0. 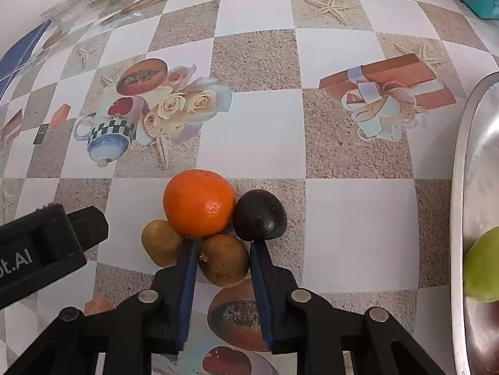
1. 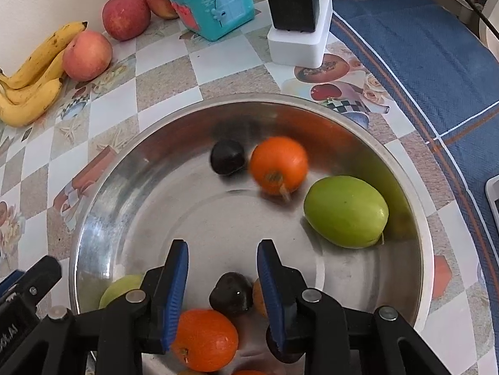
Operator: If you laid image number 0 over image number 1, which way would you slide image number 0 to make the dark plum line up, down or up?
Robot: Up
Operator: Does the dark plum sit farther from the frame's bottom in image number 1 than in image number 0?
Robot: Yes
